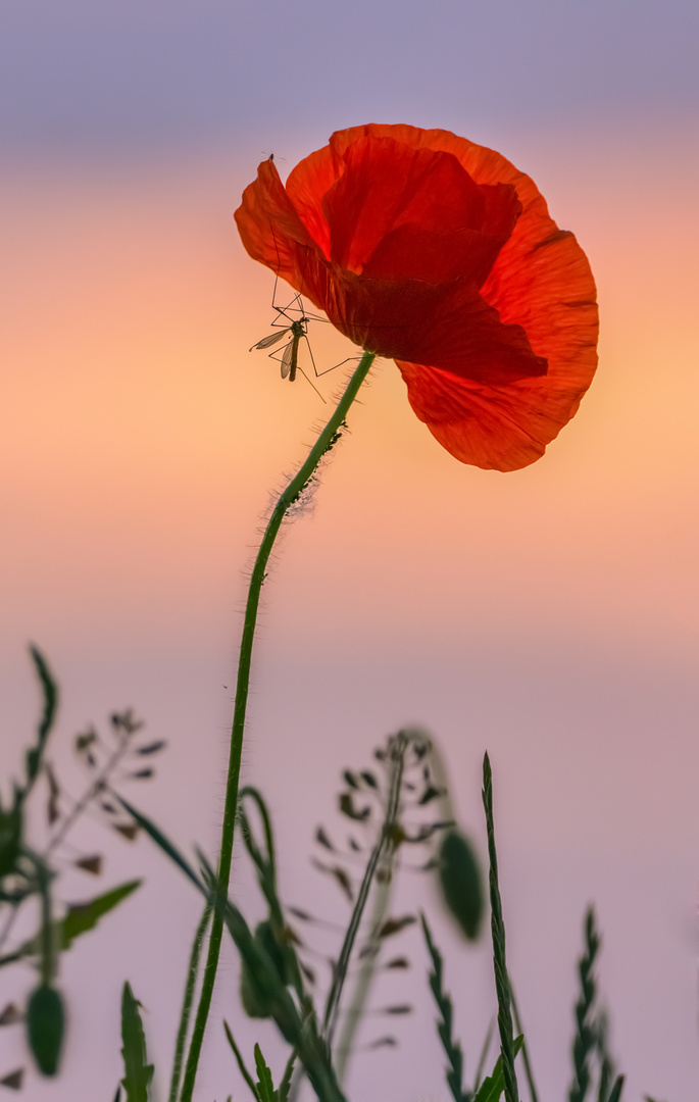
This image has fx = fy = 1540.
Q: In this picture, how far from the camera is the red poppy flower (centimetres)? Return JSON.
A: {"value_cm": 27.6}
